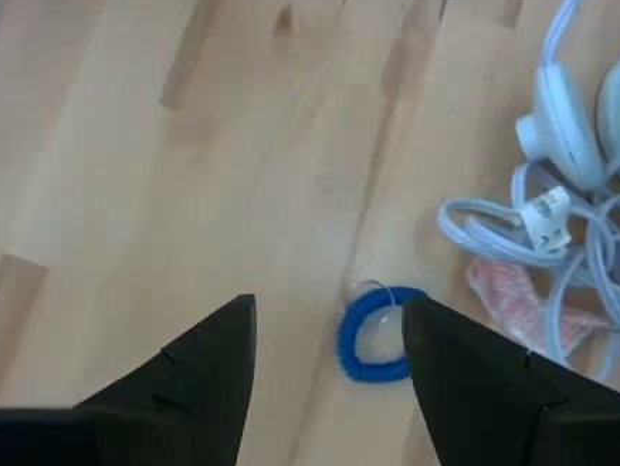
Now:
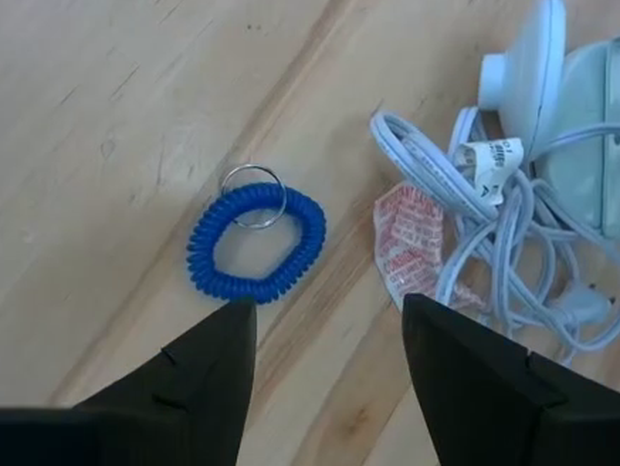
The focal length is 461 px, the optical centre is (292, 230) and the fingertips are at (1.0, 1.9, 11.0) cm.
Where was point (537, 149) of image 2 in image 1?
[591, 181]
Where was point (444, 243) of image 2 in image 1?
[536, 288]
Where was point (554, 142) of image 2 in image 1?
out of view
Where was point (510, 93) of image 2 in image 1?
[546, 145]
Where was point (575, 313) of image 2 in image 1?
out of view
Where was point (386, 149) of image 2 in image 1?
[451, 237]
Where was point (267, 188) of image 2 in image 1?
[376, 293]
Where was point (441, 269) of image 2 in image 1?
[544, 309]
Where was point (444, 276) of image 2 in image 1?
[549, 314]
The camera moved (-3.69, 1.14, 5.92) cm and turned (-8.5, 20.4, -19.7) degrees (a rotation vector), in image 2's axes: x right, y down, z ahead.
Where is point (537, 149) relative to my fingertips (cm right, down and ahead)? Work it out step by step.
Same point in image 1: (591, 181)
Lens distortion: small
Corrected for the turn = (591, 181) rotated by (8.5, -20.4, 19.7) degrees = (409, 188)
Parallax in x = 409 - 537 = -128 px
Pixels from centre = 409 - 292 = 117 px
Depth = (focal length * move right - pixels from centre * move ahead) / parallax = (461 * (-3.69) - 117 * 5.92) / (-128) = (-1701.09 - 692.64) / (-128) = -2393.73 / (-128) = 18.7 cm
Right of the camera = (x - centre x) * depth / focal length = (537 - 292) * 18.7 / 461 = 9.9 cm
Down from the camera = (y - centre y) * depth / focal length = (149 - 230) * 18.7 / 461 = -3.3 cm
Offset = (right, down, depth) - fingertips = (9.9, -3.3, 18.7) - (1.0, 1.9, 11.0) = (8.9, -5.2, 7.7) cm
Between the fingers? no
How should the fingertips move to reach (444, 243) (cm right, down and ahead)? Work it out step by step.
Same point in image 1: (536, 288)
Lens distortion: small
Corrected for the turn = (536, 288) rotated by (8.5, -20.4, 19.7) degrees = (335, 261)
Parallax in x = 335 - 444 = -109 px
Pixels from centre = 335 - 292 = 43 px
Depth = (focal length * move right - pixels from centre * move ahead) / parallax = (461 * (-3.69) - 43 * 5.92) / (-109) = (-1701.09 - 254.56) / (-109) = -1955.65 / (-109) = 17.9 cm
Right of the camera = (x - centre x) * depth / focal length = (444 - 292) * 17.9 / 461 = 5.9 cm
Down from the camera = (y - centre y) * depth / focal length = (243 - 230) * 17.9 / 461 = 0.5 cm
Offset = (right, down, depth) - fingertips = (5.9, 0.5, 17.9) - (1.0, 1.9, 11.0) = (4.9, -1.4, 6.9) cm
Between the fingers? no
